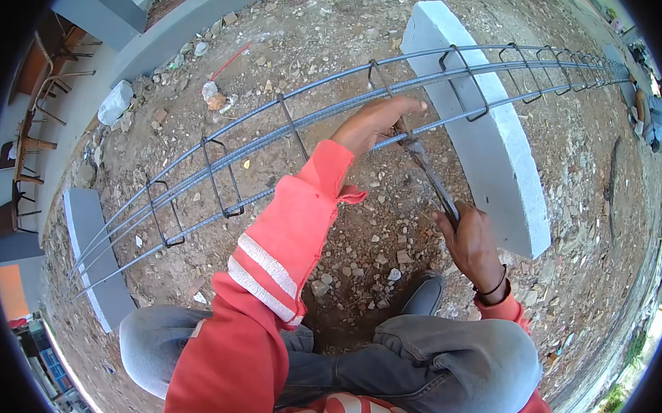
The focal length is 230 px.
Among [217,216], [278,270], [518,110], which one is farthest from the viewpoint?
[518,110]

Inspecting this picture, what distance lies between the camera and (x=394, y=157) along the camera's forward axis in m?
0.532

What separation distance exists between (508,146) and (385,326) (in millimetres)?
465

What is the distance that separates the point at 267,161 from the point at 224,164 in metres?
0.242

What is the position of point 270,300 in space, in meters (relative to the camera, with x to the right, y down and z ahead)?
(-0.063, 0.097, 0.216)

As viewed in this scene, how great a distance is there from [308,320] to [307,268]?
1.297 feet

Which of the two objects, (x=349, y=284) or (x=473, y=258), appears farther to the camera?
(x=349, y=284)

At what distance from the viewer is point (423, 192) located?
53.0 centimetres

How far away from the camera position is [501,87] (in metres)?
0.305

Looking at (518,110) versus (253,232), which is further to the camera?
(518,110)

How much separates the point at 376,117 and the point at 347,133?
4.8 cm

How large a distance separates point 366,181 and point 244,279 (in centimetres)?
40.2

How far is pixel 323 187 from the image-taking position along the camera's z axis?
256 millimetres

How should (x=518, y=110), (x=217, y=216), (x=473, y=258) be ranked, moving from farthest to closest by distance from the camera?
(x=518, y=110) > (x=217, y=216) > (x=473, y=258)

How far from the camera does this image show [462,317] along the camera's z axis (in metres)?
0.542

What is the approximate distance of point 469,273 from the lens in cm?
26.8

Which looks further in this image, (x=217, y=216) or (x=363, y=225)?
(x=363, y=225)

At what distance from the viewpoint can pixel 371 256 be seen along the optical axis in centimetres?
54.6

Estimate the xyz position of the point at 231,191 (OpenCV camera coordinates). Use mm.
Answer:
(-273, -41, 584)

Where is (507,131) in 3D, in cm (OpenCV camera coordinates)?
(32.7, -14.2, 31.1)

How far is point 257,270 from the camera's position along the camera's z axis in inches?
8.51

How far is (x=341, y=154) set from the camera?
26.2cm

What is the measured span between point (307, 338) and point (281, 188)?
38.5cm
